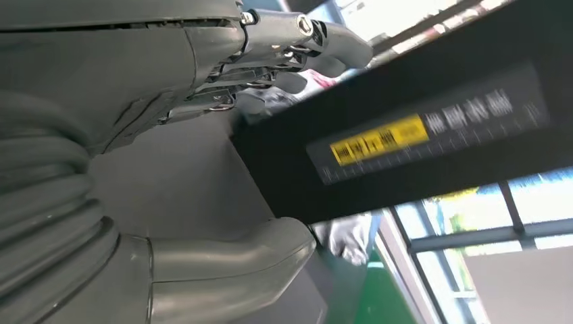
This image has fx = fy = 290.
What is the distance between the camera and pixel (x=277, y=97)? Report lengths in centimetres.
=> 36.1 cm
